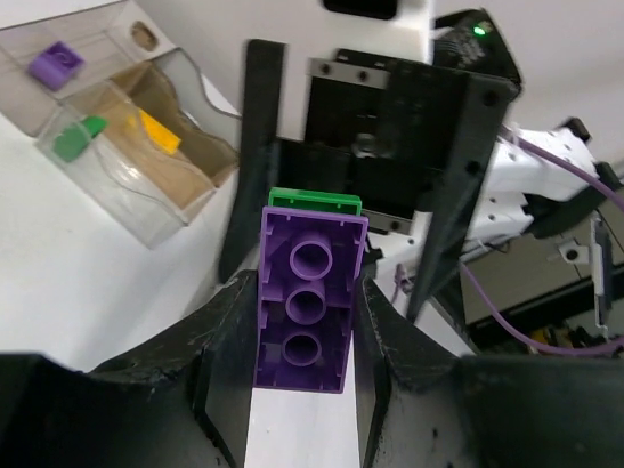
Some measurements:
How far into the scene is the spot at (x=332, y=129), counting from the camera? Measure in centimeters. approximately 25.4 cm
What's the distance to the spot at (x=325, y=429) from the camera position? Measure in centimeters. approximately 55.7 cm
Say the depth of the spot at (x=477, y=53). Measure in centimeters. approximately 27.3 cm
Say the depth of the spot at (x=246, y=110). Measure in centimeters. approximately 22.5 cm
The spot at (x=244, y=376) — depth? Measure in centimeters. approximately 11.7 cm
Which lies at the greater depth: the spot at (x=578, y=131) or the spot at (x=365, y=54)? the spot at (x=578, y=131)
